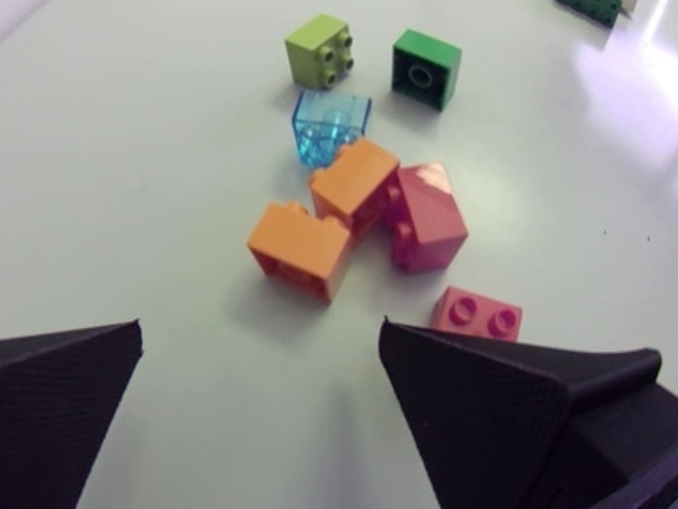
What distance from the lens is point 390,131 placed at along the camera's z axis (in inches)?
7.20

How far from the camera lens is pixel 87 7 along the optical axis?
0.902ft

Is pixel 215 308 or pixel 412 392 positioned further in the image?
pixel 215 308

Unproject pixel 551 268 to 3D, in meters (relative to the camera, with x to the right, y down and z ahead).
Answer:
(0.097, 0.008, 0.153)

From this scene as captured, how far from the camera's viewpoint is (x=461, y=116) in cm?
18.6

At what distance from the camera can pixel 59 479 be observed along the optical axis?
0.180 ft

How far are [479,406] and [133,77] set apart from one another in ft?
0.880

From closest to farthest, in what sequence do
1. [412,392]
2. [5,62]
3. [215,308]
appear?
1. [412,392]
2. [215,308]
3. [5,62]

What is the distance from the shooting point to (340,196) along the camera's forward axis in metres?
0.134

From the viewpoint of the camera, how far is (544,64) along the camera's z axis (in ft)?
0.664

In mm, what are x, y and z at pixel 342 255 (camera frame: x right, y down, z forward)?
(1, 0, 131)

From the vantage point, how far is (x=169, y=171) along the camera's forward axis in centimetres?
18.0

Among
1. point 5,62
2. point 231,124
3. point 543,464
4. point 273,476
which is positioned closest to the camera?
point 543,464

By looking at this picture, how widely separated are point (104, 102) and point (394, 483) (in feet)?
0.895

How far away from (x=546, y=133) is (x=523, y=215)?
0.190ft

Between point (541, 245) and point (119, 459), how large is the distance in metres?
0.207

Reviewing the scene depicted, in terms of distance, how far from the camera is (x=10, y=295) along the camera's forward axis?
0.507 feet

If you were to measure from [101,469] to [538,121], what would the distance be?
278 mm

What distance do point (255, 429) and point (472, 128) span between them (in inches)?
6.79

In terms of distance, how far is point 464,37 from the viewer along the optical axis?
21.1 centimetres

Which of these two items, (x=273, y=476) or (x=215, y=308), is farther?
(x=215, y=308)

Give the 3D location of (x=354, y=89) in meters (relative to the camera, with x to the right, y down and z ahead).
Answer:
(0.011, -0.089, 0.195)
